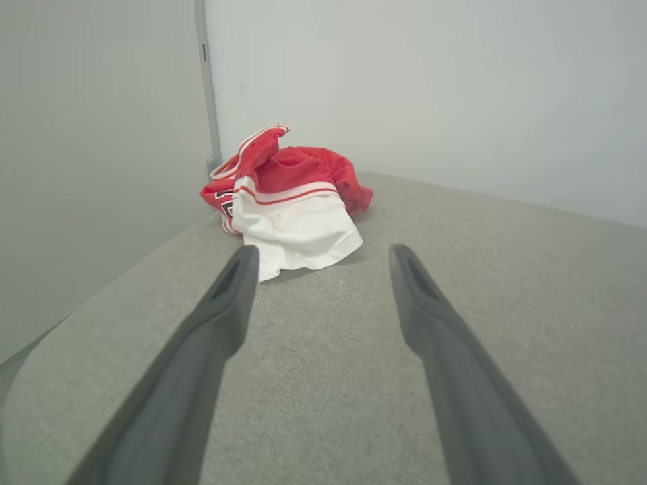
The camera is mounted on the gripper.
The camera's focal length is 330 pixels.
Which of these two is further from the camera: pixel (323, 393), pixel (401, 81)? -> Pixel (401, 81), I'd say.
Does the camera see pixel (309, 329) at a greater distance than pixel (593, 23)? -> Nope.
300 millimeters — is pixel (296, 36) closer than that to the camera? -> Nope.
